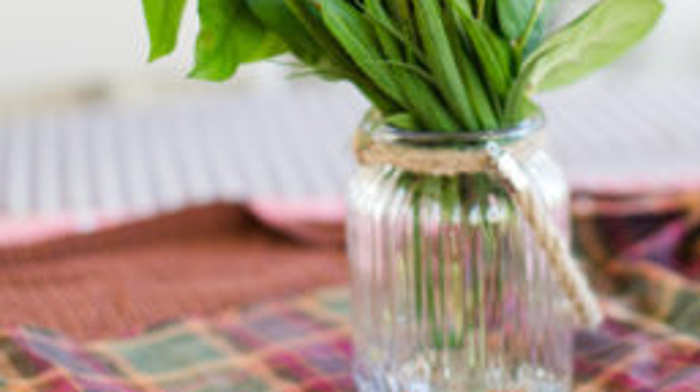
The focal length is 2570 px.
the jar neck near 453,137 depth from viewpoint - 97.4 cm
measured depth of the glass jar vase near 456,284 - 97.6 cm
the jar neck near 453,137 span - 6.7 cm
